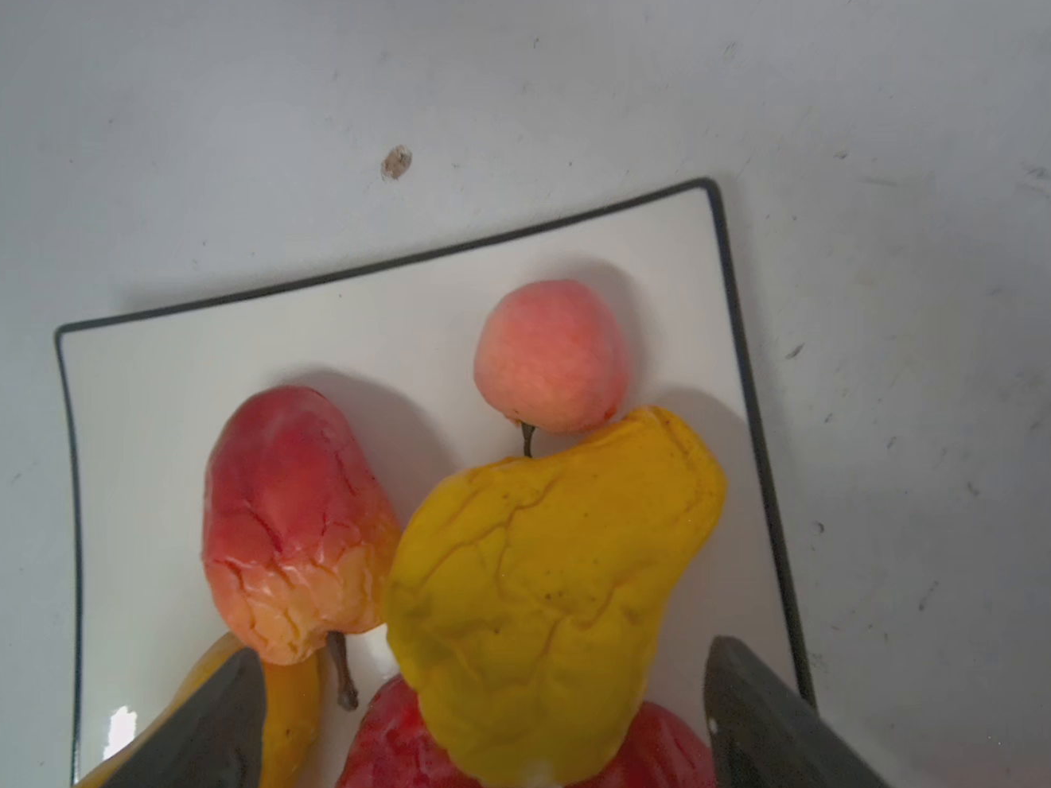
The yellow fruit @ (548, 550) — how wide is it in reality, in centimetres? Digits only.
5.7
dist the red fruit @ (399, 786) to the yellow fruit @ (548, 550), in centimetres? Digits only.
6.2
